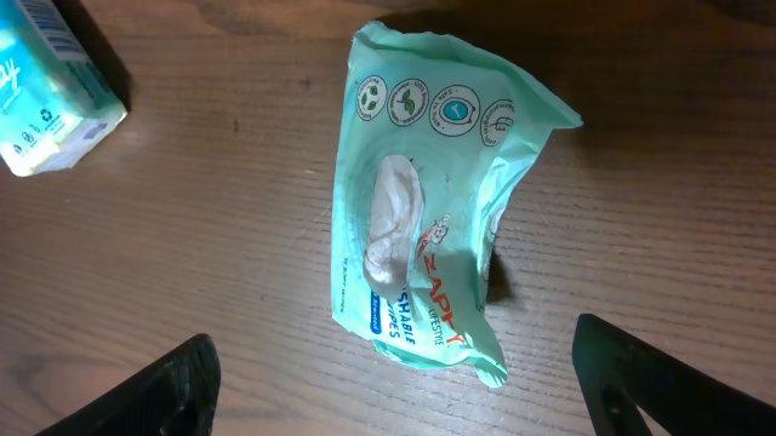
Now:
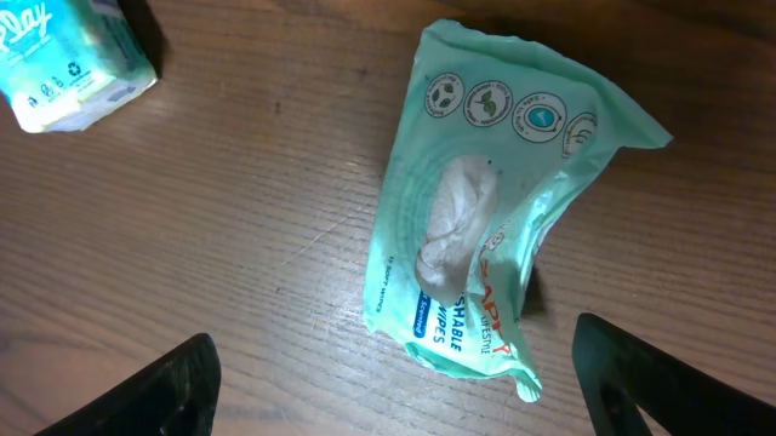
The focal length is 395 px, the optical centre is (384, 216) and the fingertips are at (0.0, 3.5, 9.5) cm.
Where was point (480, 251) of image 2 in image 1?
[418, 246]
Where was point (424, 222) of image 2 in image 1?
[367, 223]
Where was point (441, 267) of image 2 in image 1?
[388, 264]
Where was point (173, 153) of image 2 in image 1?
[152, 179]
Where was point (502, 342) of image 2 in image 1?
[454, 332]
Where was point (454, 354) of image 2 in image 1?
[411, 347]
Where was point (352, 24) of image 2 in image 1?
[290, 38]
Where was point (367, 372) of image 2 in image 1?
[354, 368]
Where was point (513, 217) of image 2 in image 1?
[454, 209]
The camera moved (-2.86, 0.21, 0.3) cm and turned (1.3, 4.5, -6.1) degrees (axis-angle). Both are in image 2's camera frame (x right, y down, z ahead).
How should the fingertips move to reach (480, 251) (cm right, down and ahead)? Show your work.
Match in image 1: (418, 246)
Lens distortion: small
Corrected for the turn = (418, 246) rotated by (-1.3, -4.5, 6.1) degrees = (383, 257)
Shift in x = 383 - 480 = -97 px
Pixels from centre = 383 - 384 = -1 px
Depth = (focal length * move right - pixels from centre * move ahead) / shift = (395 * (-2.86) - (-1) * 0.3) / (-97) = (-1129.7 - (-0.3)) / (-97) = -1129.4 / (-97) = 11.6 cm
Right of the camera = (x - centre x) * depth / focal length = (480 - 384) * 11.6 / 395 = 2.8 cm
Down from the camera = (y - centre y) * depth / focal length = (251 - 216) * 11.6 / 395 = 1.0 cm
From the fingertips = (right, down, depth) - fingertips = (2.8, 1.0, 11.6) - (0.0, 3.5, 9.5) = (2.8, -2.5, 2.1) cm
If I closed now, would that point be between the fingertips? no
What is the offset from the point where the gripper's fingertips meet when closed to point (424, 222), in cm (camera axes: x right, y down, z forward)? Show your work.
Match in image 1: (367, 223)
Lens distortion: small
Corrected for the turn = (367, 223) rotated by (-1.3, -4.5, 6.1) degrees = (335, 229)
Shift in x = 335 - 424 = -89 px
Pixels from centre = 335 - 384 = -49 px
Depth = (focal length * move right - pixels from centre * move ahead) / shift = (395 * (-2.86) - (-49) * 0.3) / (-89) = (-1129.7 - (-14.7)) / (-89) = -1115 / (-89) = 12.5 cm
Right of the camera = (x - centre x) * depth / focal length = (424 - 384) * 12.5 / 395 = 1.3 cm
Down from the camera = (y - centre y) * depth / focal length = (222 - 216) * 12.5 / 395 = 0.2 cm
From the fingertips = (right, down, depth) - fingertips = (1.3, 0.2, 12.5) - (0.0, 3.5, 9.5) = (1.3, -3.3, 3.0) cm
If I closed now, would that point be between the fingertips? no
